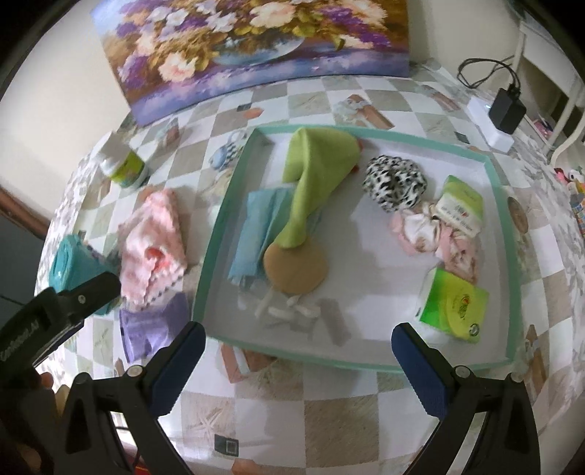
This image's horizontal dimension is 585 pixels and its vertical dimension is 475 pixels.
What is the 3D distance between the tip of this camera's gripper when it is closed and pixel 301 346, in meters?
0.06

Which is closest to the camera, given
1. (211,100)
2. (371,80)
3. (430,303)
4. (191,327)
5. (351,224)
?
(191,327)

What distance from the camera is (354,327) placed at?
176 millimetres

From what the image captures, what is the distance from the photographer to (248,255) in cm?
18.5

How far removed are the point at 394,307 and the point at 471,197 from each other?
0.13 m

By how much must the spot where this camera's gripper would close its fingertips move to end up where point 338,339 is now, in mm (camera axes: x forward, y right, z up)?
(46, 33, -31)

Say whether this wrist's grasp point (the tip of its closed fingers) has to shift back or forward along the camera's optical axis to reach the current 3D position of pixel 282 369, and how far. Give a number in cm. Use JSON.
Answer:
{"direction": "forward", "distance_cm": 4.5}

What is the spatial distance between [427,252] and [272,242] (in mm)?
143

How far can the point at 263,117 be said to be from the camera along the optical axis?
285 mm

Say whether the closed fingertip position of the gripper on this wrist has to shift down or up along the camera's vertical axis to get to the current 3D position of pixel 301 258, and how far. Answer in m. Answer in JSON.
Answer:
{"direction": "up", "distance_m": 0.035}

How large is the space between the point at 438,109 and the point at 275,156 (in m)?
0.28

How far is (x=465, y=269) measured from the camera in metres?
0.15

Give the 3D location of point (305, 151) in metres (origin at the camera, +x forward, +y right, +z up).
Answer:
(0.148, 0.006, 0.076)

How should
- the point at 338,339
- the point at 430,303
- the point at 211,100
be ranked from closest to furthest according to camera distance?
the point at 430,303
the point at 338,339
the point at 211,100

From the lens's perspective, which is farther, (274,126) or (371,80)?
(371,80)

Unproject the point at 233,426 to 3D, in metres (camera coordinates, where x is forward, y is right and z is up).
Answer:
(0.155, -0.057, -0.153)

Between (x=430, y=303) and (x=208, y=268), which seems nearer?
(x=430, y=303)

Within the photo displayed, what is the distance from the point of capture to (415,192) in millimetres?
155

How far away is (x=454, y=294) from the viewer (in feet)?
0.48

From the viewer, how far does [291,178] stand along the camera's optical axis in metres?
0.22

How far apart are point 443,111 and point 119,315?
0.53 m

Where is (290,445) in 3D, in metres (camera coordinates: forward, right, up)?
(0.143, -0.005, -0.162)

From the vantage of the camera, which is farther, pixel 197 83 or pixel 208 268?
pixel 197 83

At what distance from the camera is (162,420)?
0.529 feet

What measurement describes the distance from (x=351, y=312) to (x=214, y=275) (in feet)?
0.42

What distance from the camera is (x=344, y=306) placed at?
0.18 m

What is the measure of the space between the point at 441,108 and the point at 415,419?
1.381 ft
